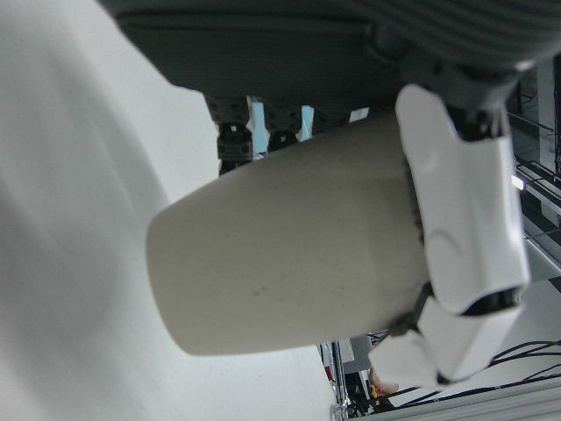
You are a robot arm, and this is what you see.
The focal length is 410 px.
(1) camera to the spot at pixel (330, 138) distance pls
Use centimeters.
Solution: The spot at pixel (330, 138) sits about 11.0 centimeters away.
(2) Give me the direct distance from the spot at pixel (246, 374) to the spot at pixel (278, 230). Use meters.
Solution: Approximately 0.249 meters.
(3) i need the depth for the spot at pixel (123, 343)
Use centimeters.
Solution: Around 17.6 centimeters.
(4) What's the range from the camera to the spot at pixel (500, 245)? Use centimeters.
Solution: Its depth is about 7.2 centimeters.
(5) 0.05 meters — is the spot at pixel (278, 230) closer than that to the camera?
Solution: no
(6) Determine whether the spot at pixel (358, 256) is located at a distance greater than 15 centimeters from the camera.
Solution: no
